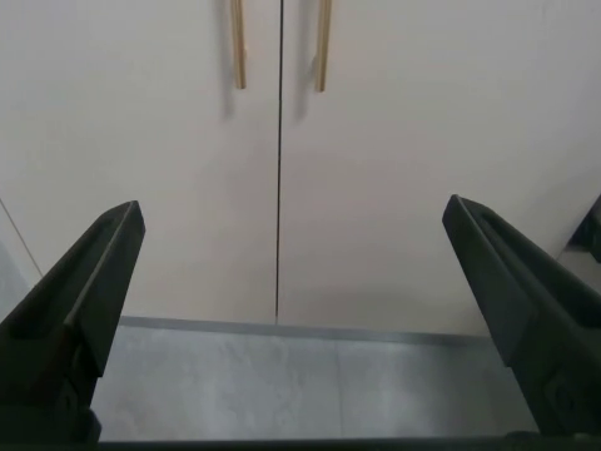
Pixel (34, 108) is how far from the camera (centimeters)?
43.0
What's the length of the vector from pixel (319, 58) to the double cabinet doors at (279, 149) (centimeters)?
11.6
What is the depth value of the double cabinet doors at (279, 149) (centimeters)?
47.4
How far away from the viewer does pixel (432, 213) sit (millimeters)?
538
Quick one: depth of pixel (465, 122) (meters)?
0.453
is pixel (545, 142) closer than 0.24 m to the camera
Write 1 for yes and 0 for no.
0
